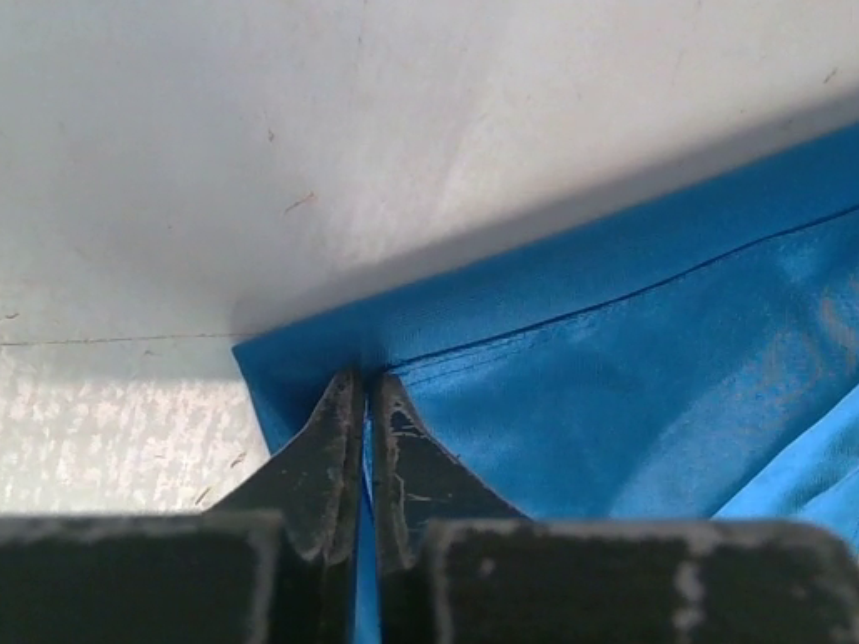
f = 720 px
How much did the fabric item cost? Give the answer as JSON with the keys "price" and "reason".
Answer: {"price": null, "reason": "I can't tell what it cost from the photo."}
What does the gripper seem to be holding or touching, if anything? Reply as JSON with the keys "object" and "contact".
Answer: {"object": "blue cloth", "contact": "the fingertips appear to be at the cloth near its corner, but a firm grip can't be confirmed"}
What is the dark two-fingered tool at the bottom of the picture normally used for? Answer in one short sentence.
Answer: It is used for grasping and picking up objects.
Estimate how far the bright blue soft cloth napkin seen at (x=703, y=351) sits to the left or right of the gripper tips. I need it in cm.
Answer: 8.7 cm right
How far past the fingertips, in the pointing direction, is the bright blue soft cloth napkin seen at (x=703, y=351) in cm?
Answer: Approximately 2.8 cm
